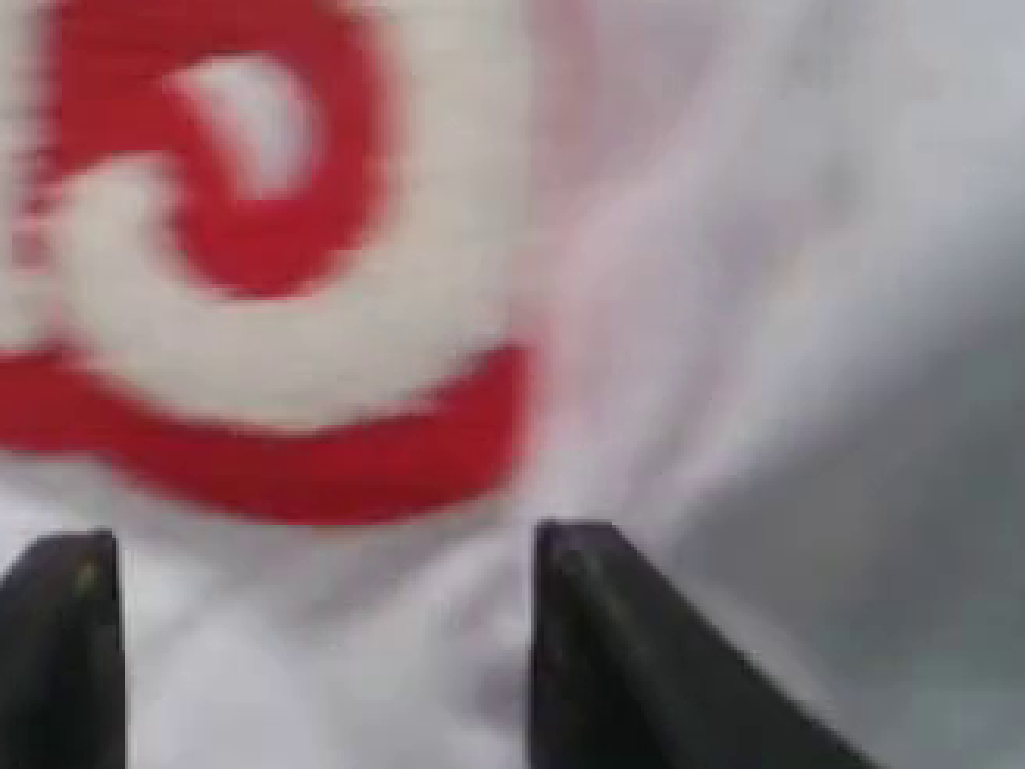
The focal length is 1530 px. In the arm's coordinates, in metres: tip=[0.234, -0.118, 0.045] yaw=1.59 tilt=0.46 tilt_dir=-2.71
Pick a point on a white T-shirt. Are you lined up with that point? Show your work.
White T-shirt: at (760, 104)
Going straight down, the gripper lands at: (421, 538)
Error right in the image ~ 0.039 m
Error up in the image ~ 0.049 m
Image right, in the arm's axes = (cos(yaw), sin(yaw)) = (cos(1.59), sin(1.59)) = (-0.019, 1.000)
Image up, in the arm's axes = (-sin(yaw), cos(yaw)) = (-1.000, -0.019)
Move = error right * image right + error up * image up = 0.039 * (-0.019, 1.000) + 0.049 * (-1.000, -0.019) = (-0.050, 0.038) m
New position = tip + move = (0.234, -0.118) + (-0.050, 0.038) = (0.184, -0.080) m
Length of the move = sqrt((-0.050)**2 + 0.038**2) = 0.063 m
Lined up (within 0.02 m)? 0.063 >= 0.02, so no
